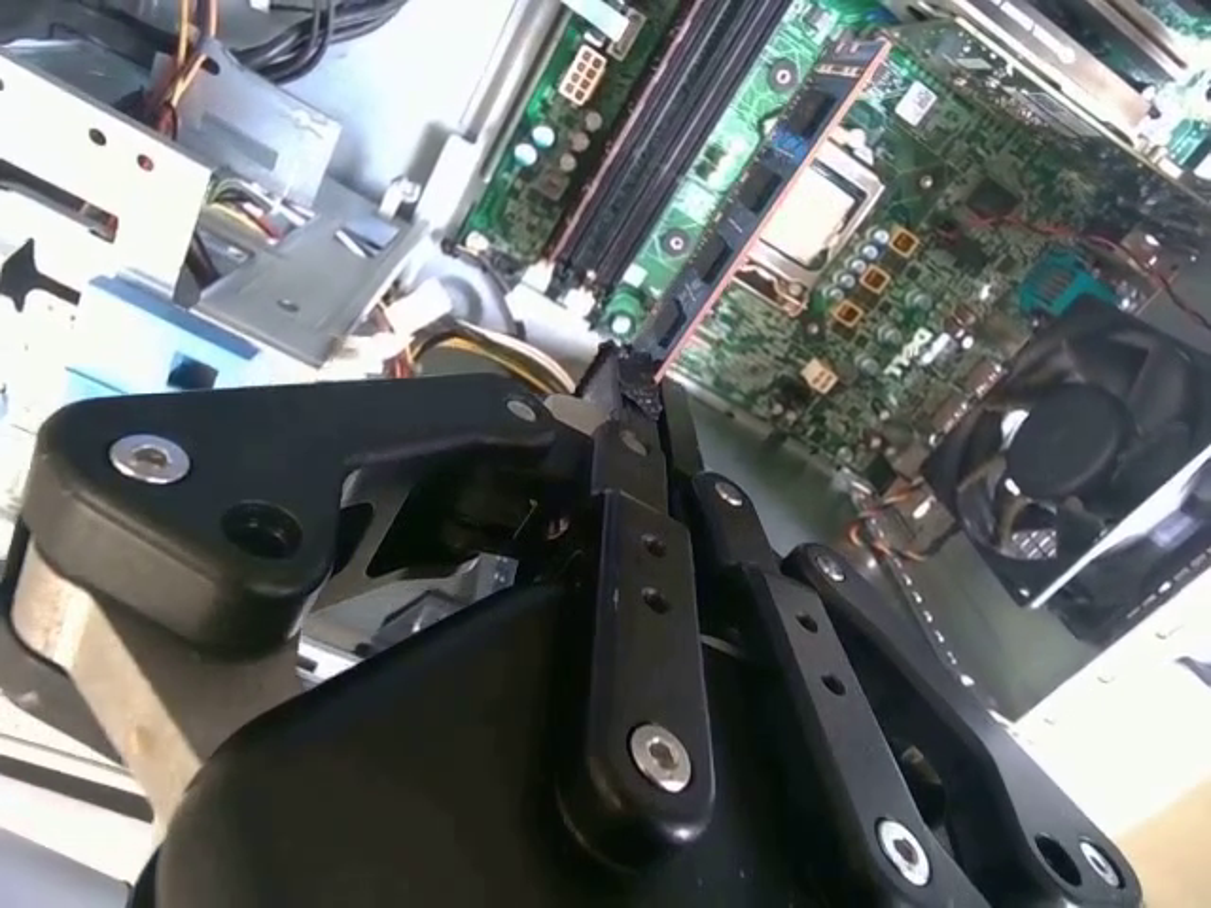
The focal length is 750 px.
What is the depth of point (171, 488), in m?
0.070
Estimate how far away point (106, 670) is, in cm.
6.7
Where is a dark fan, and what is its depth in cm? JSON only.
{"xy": [1094, 417], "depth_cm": 25.3}
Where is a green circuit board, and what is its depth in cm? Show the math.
Location: (536, 178)
Endpoints: (531, 99), (607, 139)
Span in pixels = √((607 − 531)² + (139 − 99)²) = 86 px
Real span ≈ 3.4 cm
Depth = focal length × real span ÷ span in pixels = 750 × 3.4 ÷ 86 = 29.7 cm
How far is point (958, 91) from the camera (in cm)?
28.4
